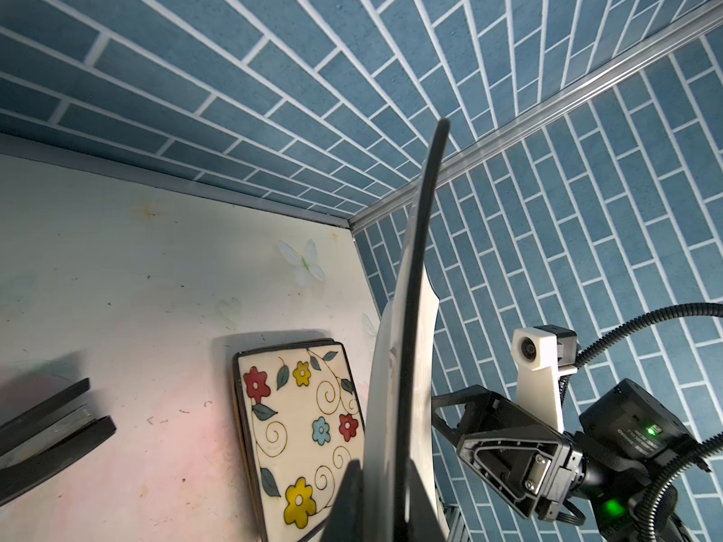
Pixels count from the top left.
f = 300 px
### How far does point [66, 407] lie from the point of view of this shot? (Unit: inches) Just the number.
9.8

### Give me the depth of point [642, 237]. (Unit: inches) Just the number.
21.1

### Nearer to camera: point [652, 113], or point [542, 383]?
point [542, 383]

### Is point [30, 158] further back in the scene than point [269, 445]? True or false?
false

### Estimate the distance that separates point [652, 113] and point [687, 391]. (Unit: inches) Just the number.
18.7

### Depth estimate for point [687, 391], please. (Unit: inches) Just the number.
19.6

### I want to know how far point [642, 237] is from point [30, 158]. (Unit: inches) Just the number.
33.7

